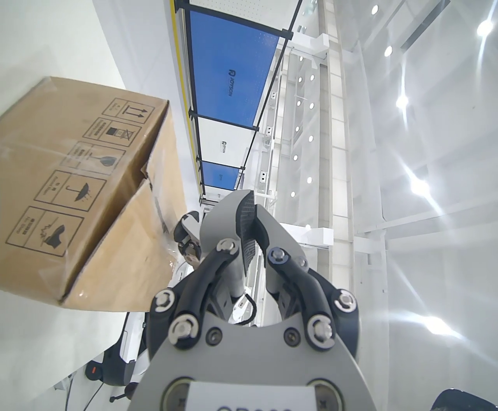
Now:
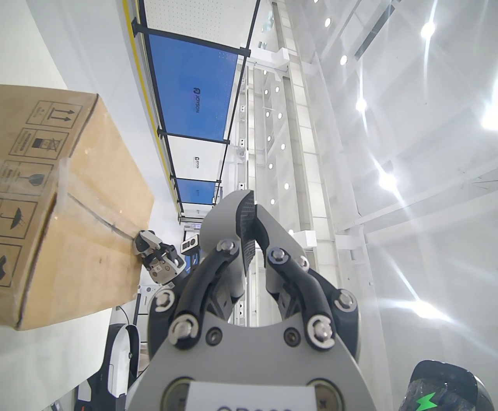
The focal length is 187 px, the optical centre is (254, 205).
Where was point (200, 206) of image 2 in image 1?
[221, 190]
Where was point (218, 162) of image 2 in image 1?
[244, 148]
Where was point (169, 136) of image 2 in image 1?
[199, 118]
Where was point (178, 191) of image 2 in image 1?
[202, 173]
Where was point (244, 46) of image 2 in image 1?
[287, 27]
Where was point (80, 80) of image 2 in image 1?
[120, 54]
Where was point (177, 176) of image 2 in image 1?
[203, 158]
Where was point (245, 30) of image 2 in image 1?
[289, 12]
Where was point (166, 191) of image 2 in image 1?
[191, 172]
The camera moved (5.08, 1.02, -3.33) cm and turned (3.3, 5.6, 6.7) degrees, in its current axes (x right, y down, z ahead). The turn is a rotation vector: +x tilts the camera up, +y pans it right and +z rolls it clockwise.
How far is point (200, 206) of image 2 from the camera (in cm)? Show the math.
In image 1: (221, 190)
Lens distortion: small
Without the rotation = (221, 190) rotated by (-3.3, -5.6, -6.7) degrees = (201, 206)
Disparity in x = 201 - 200 = 1 px, too small to triangulate
Estimated depth ≈ 580.6 cm
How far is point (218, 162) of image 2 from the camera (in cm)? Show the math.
In image 1: (244, 148)
Lens distortion: small
Without the rotation = (244, 148) rotated by (-3.3, -5.6, -6.7) degrees = (220, 162)
Disparity in x = 220 - 218 = 2 px, too small to triangulate
Estimated depth ≈ 377.6 cm
